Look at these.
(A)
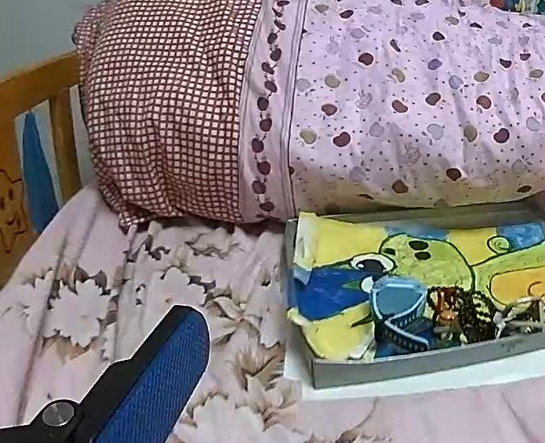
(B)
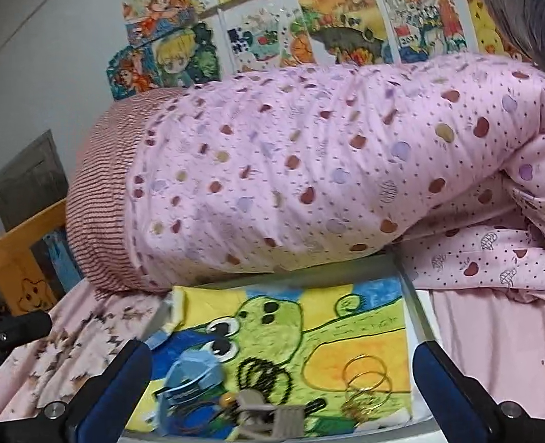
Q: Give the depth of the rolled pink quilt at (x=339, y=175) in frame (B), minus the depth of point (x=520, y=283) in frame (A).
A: -18.5 centimetres
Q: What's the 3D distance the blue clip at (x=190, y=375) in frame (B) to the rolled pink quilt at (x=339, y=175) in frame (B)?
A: 26.0 centimetres
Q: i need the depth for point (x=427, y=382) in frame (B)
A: 8.9 centimetres
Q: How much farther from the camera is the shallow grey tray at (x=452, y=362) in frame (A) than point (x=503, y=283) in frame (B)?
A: 12.1 centimetres
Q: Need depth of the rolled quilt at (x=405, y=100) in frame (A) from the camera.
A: 53.7 centimetres
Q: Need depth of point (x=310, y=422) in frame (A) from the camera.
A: 36.5 centimetres
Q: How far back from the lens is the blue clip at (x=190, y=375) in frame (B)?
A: 29.6 centimetres
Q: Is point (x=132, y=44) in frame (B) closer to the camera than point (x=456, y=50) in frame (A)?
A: nope
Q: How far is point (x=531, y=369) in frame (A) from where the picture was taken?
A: 38.3 centimetres
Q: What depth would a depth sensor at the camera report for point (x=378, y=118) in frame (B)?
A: 30.6 centimetres
